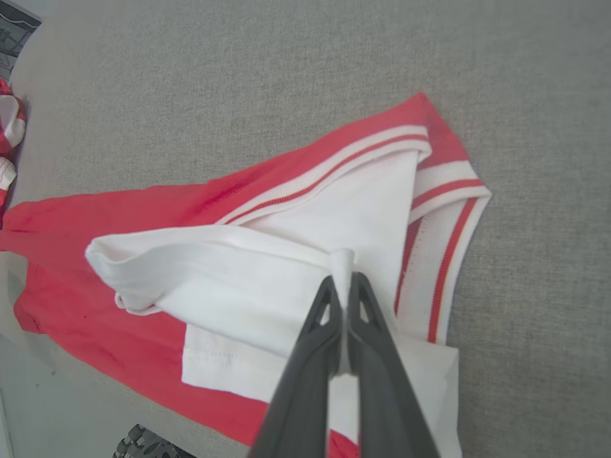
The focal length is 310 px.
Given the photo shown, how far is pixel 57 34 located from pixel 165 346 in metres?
0.45

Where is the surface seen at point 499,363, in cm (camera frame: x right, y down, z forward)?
(7.6, 5.3, 11.5)

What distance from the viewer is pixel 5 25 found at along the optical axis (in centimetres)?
119.4

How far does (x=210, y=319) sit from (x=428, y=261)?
91mm

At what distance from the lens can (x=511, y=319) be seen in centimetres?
11.4

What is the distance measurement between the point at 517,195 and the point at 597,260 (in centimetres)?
3.6

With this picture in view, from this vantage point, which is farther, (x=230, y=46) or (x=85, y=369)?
(x=85, y=369)

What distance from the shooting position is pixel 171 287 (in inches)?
5.41

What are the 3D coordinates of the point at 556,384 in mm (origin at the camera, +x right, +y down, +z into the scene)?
(92, 57, 105)

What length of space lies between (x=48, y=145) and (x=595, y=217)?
47.0 centimetres

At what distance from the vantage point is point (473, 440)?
11.9 centimetres

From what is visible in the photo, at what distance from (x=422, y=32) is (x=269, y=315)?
0.14m

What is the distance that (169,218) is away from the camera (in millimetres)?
211

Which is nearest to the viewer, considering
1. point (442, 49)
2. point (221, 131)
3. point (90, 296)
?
point (442, 49)

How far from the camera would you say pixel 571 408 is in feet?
0.33

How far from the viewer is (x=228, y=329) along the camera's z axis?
127 mm

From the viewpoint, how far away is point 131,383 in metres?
0.23

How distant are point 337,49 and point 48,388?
1397 mm

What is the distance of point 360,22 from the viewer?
6.23 inches

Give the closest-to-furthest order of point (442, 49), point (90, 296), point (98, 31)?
point (442, 49)
point (90, 296)
point (98, 31)

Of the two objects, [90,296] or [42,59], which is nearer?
[90,296]

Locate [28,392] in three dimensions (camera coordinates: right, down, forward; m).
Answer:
(-0.972, 0.577, 1.162)

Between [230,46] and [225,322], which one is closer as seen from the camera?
[225,322]
